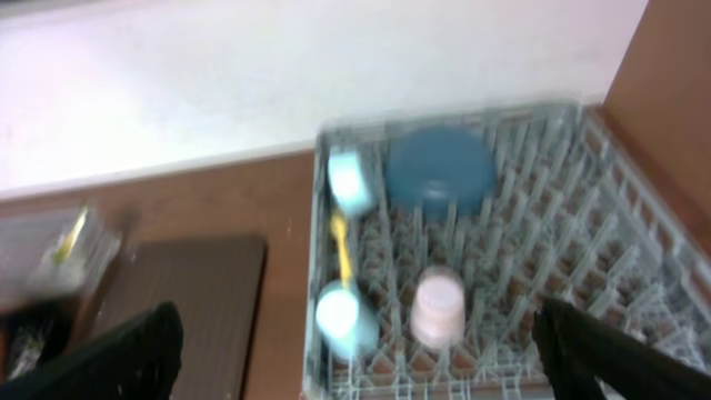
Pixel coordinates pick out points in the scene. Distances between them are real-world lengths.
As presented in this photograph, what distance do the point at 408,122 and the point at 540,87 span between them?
0.296 meters

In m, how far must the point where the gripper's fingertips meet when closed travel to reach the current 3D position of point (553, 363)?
0.050

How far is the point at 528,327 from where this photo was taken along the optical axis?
0.484m

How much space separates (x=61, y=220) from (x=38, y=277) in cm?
10.7

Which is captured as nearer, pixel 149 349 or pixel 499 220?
pixel 149 349

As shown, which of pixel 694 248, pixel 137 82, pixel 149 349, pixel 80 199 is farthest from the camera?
pixel 80 199

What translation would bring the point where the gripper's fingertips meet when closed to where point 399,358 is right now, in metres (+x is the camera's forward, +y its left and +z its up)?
(0.387, -0.063, -0.179)

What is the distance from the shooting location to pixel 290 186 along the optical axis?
75.4 centimetres

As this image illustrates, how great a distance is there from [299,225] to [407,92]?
33.9 cm

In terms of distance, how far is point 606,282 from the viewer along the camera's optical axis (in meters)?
0.492

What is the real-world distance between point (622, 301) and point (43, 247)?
1.014 m

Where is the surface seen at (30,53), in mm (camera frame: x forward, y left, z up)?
(622, 559, 251)

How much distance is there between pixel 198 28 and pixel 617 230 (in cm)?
73.2

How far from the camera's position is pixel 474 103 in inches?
29.65

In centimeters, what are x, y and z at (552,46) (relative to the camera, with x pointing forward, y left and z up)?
(67.0, -37.6, 28.5)

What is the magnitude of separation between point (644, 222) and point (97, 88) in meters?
0.938

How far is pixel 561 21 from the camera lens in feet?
2.092

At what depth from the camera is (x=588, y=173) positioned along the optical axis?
58.9 cm

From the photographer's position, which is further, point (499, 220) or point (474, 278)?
point (499, 220)

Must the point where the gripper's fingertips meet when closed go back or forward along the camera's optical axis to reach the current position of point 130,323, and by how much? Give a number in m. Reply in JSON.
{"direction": "back", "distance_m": 0.018}

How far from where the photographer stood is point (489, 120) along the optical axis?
2.246 ft

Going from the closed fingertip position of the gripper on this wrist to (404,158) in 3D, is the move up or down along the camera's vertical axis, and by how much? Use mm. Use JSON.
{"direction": "up", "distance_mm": 103}

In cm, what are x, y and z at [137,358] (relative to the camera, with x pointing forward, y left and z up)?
(7.6, 4.6, -3.4)

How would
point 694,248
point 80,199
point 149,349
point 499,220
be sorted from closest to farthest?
1. point 149,349
2. point 694,248
3. point 499,220
4. point 80,199

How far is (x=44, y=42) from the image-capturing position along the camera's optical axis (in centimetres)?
60.9

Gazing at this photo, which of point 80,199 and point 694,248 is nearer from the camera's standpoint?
point 694,248

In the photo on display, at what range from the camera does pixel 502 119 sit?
0.684 metres
